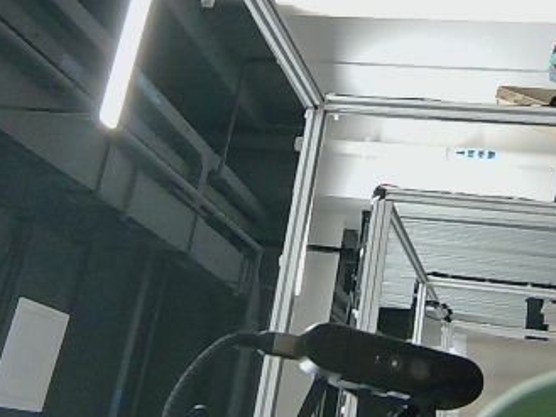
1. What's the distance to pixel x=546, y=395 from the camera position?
~179 mm.
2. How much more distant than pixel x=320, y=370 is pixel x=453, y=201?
~1708 mm.
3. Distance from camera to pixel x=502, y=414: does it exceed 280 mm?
No.
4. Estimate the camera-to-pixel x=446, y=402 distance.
~375 mm.
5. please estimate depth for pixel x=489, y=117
~1417 mm.
